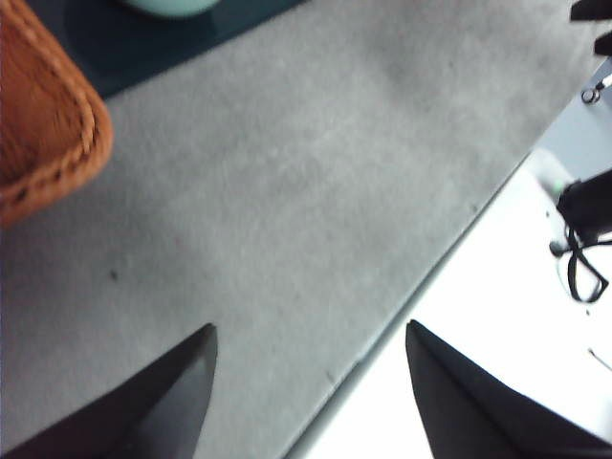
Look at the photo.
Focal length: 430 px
1. How should the jaws travel relative to themselves to get to the basket located at (55, 129)? Answer in mm.
Move 141 millimeters left, 39 millimeters up and 137 millimeters forward.
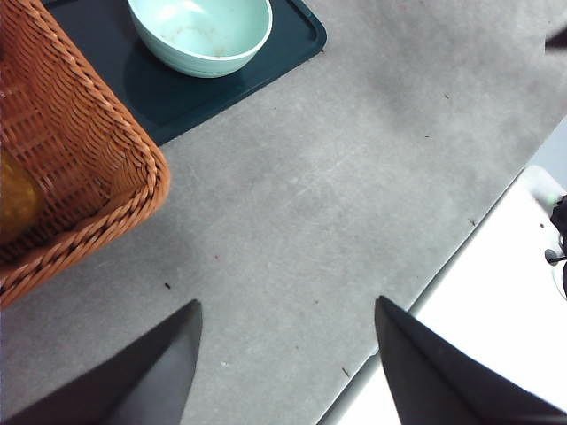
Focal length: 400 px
2. How should the jaws travel relative to themselves to get to the dark rectangular plate located at (168, 101)? Answer in mm.
Move 108 millimeters left, 39 millimeters up and 264 millimeters forward.
